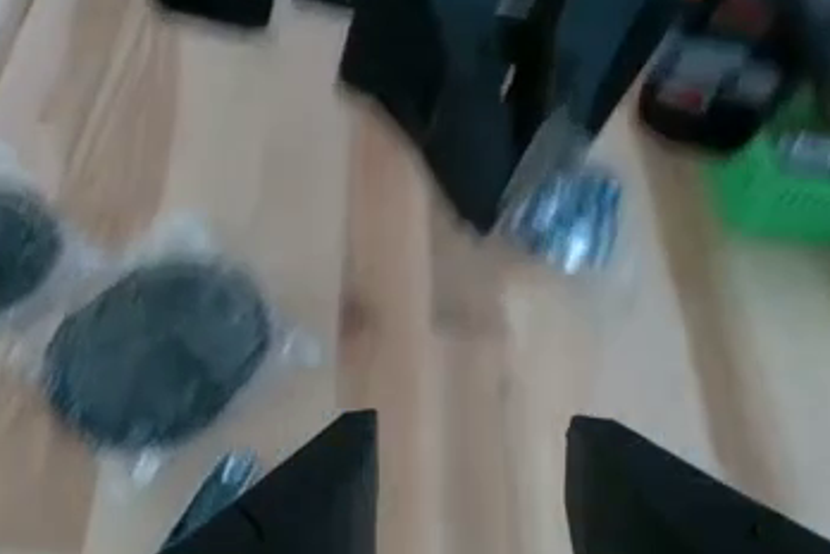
Query: With respect to the green basket at (814, 208), is the dark puck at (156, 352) on the right or the left as seen in the photo? Return JSON.
Result: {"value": "left"}
Query: Compared with 7 cm, is the dark puck narrower? Return JSON.
Result: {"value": false}
Query: Which direction in the image, down or up, should the green basket at (814, 208) be moved toward the dark puck? Return JSON.
Result: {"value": "down"}
